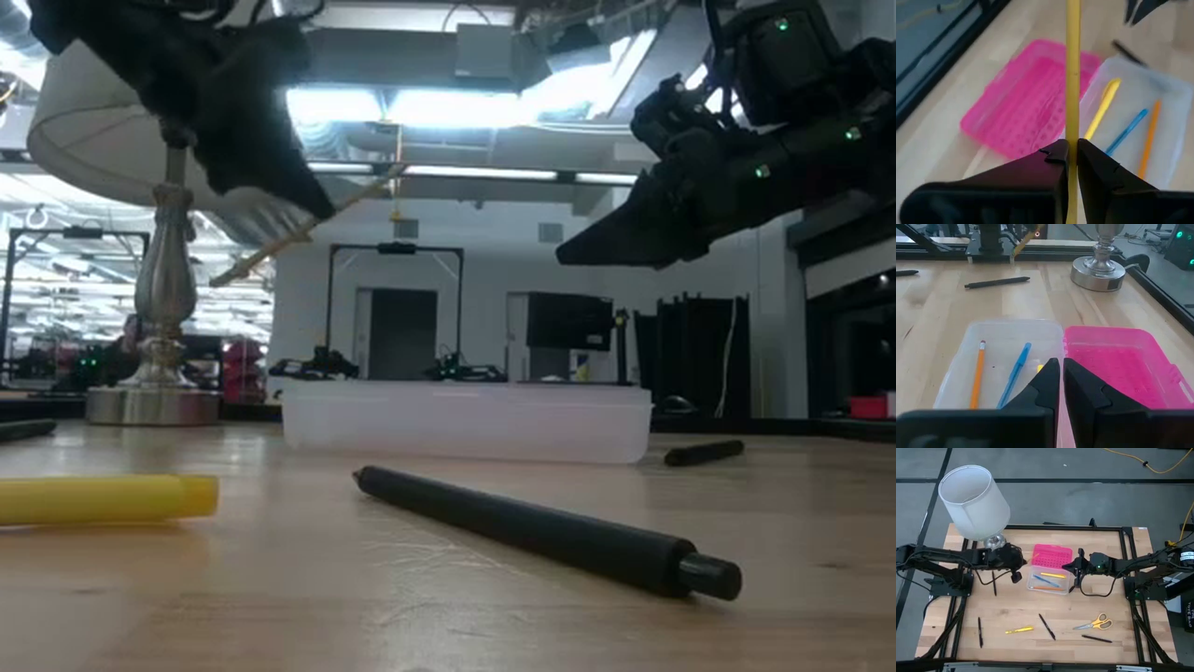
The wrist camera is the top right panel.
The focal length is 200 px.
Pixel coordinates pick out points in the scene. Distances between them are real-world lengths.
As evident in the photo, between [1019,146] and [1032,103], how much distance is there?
3.01 inches

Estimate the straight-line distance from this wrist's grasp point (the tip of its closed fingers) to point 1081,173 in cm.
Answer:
2.8

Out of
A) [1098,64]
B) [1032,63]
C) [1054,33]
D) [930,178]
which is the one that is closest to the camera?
[930,178]

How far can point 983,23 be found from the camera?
1.464 feet

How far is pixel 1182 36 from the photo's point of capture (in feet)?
1.282

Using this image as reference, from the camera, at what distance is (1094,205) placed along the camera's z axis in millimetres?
66

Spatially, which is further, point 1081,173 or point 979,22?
point 979,22

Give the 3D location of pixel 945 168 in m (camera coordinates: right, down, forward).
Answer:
(-0.139, 0.079, 0.280)

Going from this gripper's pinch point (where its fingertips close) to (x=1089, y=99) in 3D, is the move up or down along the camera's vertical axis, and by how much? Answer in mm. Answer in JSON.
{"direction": "up", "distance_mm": 39}

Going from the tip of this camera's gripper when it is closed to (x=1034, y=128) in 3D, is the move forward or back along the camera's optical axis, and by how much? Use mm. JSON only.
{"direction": "forward", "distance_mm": 194}

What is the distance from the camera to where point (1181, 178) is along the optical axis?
25.0cm

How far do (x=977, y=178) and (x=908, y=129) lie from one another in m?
0.333

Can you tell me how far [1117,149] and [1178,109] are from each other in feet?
0.360

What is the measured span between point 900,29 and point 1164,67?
2.486m

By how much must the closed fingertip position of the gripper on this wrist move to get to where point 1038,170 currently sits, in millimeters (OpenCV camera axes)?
(-12, -2, -46)

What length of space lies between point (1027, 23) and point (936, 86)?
23.5cm

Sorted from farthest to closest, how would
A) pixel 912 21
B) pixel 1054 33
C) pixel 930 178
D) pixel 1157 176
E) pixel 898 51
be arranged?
pixel 912 21 > pixel 898 51 > pixel 1054 33 > pixel 930 178 > pixel 1157 176

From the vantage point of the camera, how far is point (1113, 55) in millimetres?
377

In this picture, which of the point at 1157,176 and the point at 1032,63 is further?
the point at 1032,63

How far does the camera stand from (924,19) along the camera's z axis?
209.1 cm

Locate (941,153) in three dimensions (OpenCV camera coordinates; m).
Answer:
(-0.152, 0.061, 0.294)

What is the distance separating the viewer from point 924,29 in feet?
6.533

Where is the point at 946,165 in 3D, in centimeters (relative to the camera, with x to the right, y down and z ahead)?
(-13.9, 7.5, 28.3)

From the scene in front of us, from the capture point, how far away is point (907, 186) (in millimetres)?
269

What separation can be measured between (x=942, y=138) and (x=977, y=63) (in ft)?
0.529

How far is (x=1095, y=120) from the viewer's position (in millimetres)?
294

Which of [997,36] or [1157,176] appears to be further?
[997,36]
